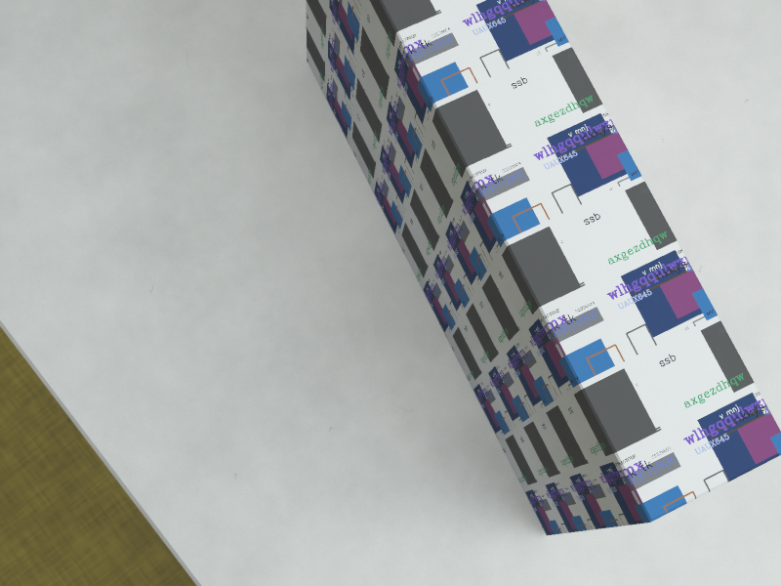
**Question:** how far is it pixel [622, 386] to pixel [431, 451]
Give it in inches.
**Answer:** 8.5 inches

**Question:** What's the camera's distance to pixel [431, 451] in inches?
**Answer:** 26.2 inches

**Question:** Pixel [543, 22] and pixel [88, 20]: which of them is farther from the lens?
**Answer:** Pixel [88, 20]

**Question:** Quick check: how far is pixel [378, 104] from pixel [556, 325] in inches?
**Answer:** 6.3 inches

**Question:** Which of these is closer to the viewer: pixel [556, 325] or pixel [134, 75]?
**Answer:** Pixel [556, 325]

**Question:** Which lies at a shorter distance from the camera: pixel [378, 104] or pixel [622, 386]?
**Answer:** Pixel [622, 386]

